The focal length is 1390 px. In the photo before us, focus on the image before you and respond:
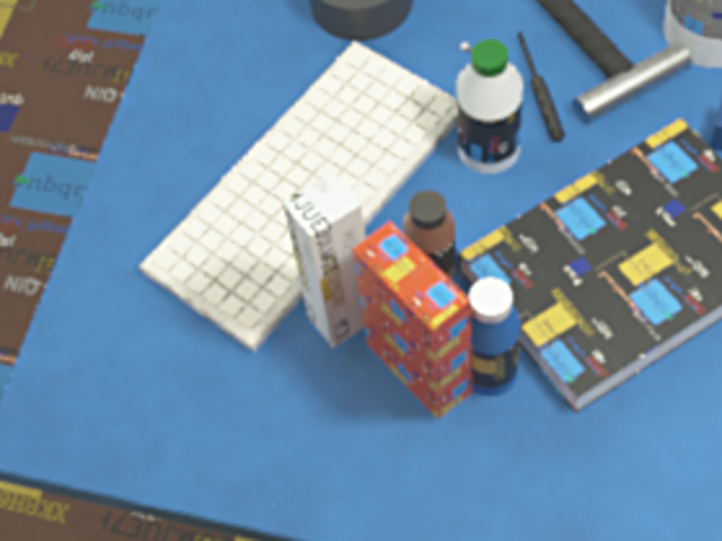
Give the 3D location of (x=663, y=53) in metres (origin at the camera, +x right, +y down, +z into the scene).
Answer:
(0.270, -0.194, 1.250)

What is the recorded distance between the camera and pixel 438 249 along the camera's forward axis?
112.8 centimetres

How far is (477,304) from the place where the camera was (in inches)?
40.31

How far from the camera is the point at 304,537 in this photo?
3.544ft

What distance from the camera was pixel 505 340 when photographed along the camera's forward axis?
1048mm

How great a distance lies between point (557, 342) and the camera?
111.2 centimetres

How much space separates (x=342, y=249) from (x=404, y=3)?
35.5cm

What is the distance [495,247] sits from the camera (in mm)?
1159

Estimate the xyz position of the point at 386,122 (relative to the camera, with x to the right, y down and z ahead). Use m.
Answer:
(0.023, -0.133, 1.250)

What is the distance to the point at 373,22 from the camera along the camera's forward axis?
129.4 cm

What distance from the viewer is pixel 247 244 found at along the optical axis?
1.197m

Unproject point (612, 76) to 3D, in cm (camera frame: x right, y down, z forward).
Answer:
(22.4, -17.4, 125.3)

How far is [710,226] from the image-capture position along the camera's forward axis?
1154 millimetres
